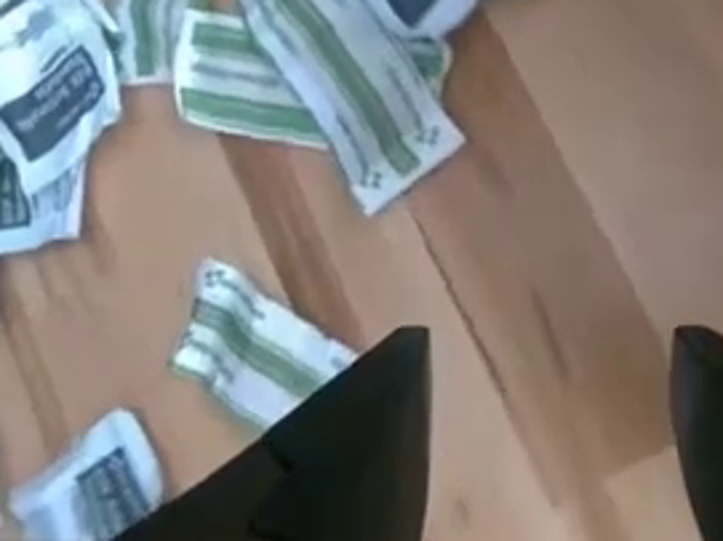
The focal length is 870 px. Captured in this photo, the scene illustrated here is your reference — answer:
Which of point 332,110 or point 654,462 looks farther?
point 332,110

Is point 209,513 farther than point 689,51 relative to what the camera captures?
No

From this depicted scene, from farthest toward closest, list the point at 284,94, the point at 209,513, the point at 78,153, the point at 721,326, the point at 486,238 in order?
1. the point at 78,153
2. the point at 284,94
3. the point at 486,238
4. the point at 721,326
5. the point at 209,513

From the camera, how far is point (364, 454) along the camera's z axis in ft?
0.239

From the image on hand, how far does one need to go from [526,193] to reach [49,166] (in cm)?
15.4

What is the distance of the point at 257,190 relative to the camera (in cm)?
25.6

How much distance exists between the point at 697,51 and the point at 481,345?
0.303 feet

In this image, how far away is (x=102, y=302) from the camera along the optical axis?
280mm

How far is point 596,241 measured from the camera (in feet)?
0.698

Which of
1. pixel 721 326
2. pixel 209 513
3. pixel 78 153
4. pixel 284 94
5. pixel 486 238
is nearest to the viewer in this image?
pixel 209 513

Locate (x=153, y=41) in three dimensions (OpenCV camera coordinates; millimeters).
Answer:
(-63, -71, 272)

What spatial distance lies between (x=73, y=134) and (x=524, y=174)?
0.477 ft

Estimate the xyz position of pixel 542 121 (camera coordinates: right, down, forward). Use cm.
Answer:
(4.7, -3.9, 21.9)

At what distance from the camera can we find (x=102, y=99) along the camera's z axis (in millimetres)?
276

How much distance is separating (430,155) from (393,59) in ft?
0.096

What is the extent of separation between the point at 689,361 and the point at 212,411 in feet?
0.613

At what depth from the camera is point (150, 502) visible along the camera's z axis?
26.8 cm

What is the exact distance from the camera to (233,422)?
0.846 ft

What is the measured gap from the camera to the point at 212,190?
0.864 feet

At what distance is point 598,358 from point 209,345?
11.3cm

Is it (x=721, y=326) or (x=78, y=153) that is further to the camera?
(x=78, y=153)

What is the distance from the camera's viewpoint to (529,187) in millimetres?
220

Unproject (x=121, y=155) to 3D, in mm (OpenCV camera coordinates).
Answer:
(-73, -36, 278)
